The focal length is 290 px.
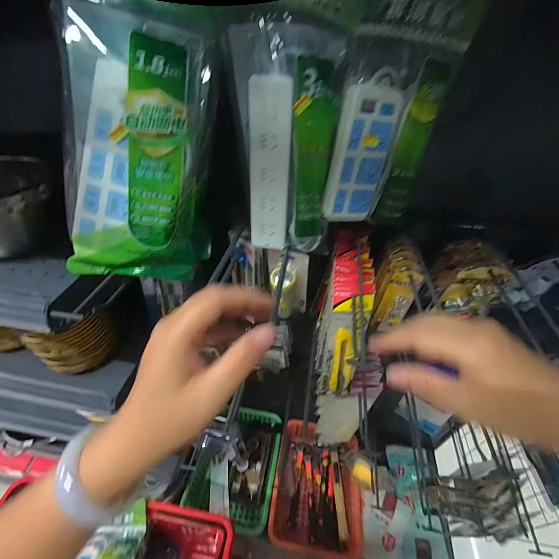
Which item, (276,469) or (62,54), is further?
(276,469)

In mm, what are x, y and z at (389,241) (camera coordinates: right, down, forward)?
(202, -71, 535)

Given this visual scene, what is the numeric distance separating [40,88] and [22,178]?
0.15m

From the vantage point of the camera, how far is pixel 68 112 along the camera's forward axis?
1.071 feet

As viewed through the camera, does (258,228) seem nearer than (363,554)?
Yes

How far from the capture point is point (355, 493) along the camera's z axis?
39.50 inches

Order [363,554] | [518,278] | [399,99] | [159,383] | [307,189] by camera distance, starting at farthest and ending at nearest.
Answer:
[363,554] → [518,278] → [307,189] → [399,99] → [159,383]

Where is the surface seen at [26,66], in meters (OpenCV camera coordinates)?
(-0.287, -0.241, 0.329)

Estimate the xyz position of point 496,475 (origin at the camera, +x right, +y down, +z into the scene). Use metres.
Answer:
(0.550, 0.498, 0.736)

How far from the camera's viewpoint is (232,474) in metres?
1.06

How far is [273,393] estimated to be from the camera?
1.47m

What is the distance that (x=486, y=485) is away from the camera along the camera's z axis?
74.4 centimetres

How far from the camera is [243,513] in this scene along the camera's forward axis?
3.338ft

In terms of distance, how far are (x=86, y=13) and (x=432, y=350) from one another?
459 millimetres

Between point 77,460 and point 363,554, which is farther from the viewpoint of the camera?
point 363,554

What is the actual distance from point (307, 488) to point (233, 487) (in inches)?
10.56

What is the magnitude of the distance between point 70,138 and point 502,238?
0.88 m

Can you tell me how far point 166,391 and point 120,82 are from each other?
13.41 inches

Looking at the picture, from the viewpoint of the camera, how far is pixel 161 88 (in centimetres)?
32.8

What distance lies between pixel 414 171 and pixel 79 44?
16.53 inches

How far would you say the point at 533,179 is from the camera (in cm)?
65.6

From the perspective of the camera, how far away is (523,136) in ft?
2.10

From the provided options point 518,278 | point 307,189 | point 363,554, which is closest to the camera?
point 307,189
